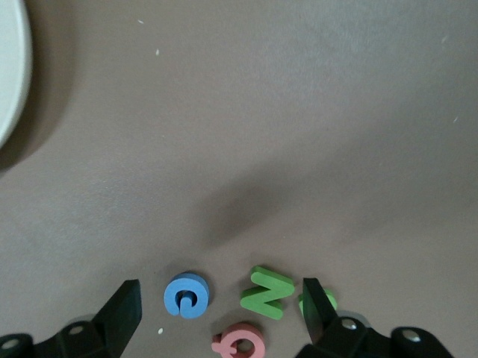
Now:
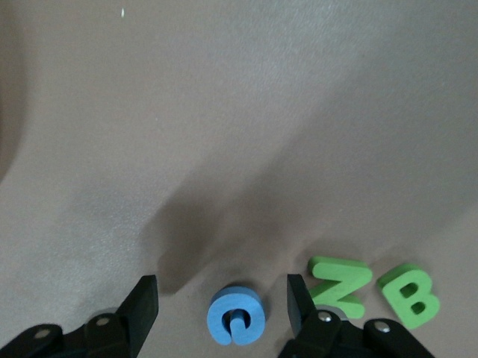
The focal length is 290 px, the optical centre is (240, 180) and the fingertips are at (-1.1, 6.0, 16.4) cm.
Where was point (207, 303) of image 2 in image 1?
[167, 281]
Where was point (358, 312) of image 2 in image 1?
[278, 314]
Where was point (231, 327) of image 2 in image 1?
[181, 303]
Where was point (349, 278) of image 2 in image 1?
[277, 288]
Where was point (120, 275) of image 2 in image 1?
[107, 244]
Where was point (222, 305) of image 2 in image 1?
[178, 285]
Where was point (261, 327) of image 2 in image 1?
[203, 308]
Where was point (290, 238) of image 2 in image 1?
[241, 248]
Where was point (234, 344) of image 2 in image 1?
[180, 316]
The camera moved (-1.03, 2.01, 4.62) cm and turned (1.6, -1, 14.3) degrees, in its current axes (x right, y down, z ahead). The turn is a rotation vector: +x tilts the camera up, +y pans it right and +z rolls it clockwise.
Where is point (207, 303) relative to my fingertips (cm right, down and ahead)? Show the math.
In image 1: (167, 281)
Lens distortion: small
With the camera's turn undone = (167, 281) rotated by (-1.6, 1, -14.3) degrees = (200, 304)
Parallax in x = 200 - 207 = -7 px, too small to triangulate
Estimated depth ≈ 16.2 cm
Right of the camera = (x - centre x) × depth / focal length = (207 - 240) × 16.2 / 290 = -1.8 cm
Down from the camera = (y - centre y) × depth / focal length = (303 - 180) × 16.2 / 290 = 6.9 cm
Offset = (right, down, depth) - fingertips = (-1.8, 6.9, 16.2) - (-1.1, 6.0, 16.4) = (-0.7, 0.9, -0.2) cm
Would closing now pinch that exact spot? yes
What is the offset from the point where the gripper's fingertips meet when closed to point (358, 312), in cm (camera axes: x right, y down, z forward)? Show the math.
In image 1: (278, 314)
Lens distortion: small
With the camera's turn undone = (278, 314) rotated by (-1.6, 1, -14.3) degrees = (317, 310)
Parallax in x = 317 - 358 = -41 px
Pixels from centre = 317 - 240 = 77 px
Depth = (focal length × move right - pixels from centre × move ahead) / parallax = (290 × (-1.03) - 77 × 4.62) / (-41) = (-298.7 - 355.74) / (-41) = -654.44 / (-41) = 16.0 cm
Right of the camera = (x - centre x) × depth / focal length = (358 - 240) × 16.0 / 290 = 6.5 cm
Down from the camera = (y - centre y) × depth / focal length = (312 - 180) × 16.0 / 290 = 7.3 cm
Offset = (right, down, depth) - fingertips = (6.5, 7.3, 16.0) - (-1.1, 6.0, 16.4) = (7.6, 1.3, -0.4) cm
Would closing now pinch that exact spot? no
